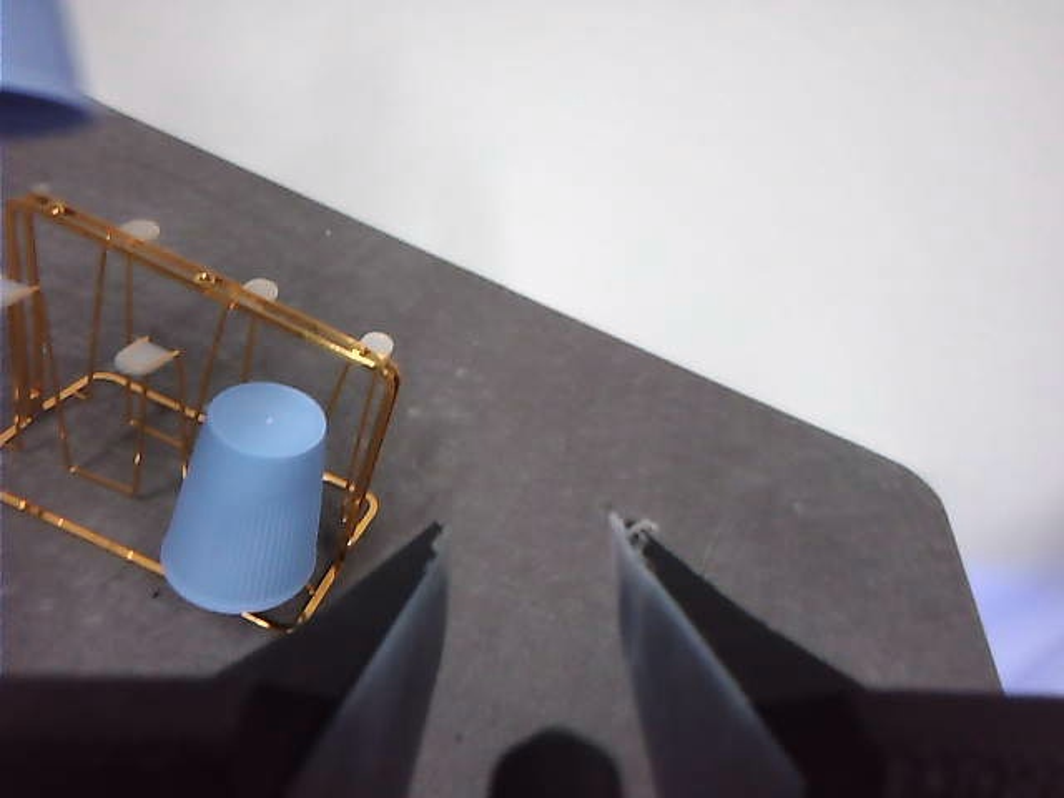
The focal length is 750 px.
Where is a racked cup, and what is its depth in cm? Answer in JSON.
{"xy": [250, 501], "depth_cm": 36.3}
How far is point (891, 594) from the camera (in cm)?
68.8
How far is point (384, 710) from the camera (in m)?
0.090
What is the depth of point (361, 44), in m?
0.748
